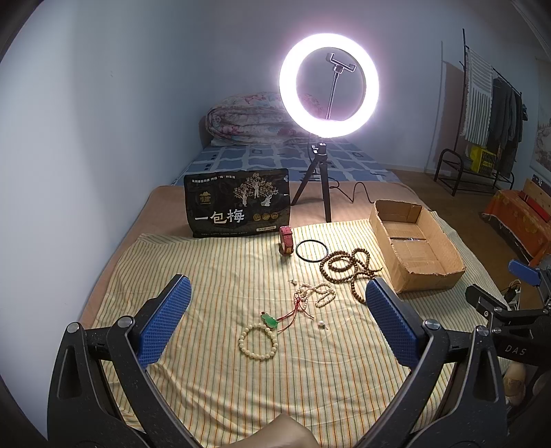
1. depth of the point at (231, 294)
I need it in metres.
0.351 metres.
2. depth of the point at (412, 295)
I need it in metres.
0.331 metres.
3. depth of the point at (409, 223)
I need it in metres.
0.518 metres.
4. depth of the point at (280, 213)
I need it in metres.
0.476 metres.
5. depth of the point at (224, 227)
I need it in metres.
0.468 metres.
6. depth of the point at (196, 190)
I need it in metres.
0.436 metres.
